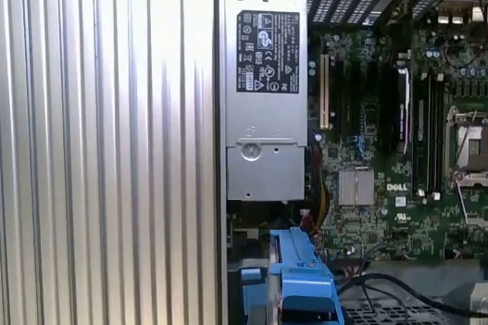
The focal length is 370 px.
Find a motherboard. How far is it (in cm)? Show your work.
Location: (435, 183)
Edges: (425, 23), (429, 259)
Size in pixels = sqrt((429 - 425)^2 + (259 - 23)^2) = 236 px
Real size ≈ 28.9 cm
Distance from the camera = focal length * real size / size in pixels = 370 * 28.9 / 236 = 45.3 cm
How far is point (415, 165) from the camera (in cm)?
44.6
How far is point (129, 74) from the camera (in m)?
0.440
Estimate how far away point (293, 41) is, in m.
0.289
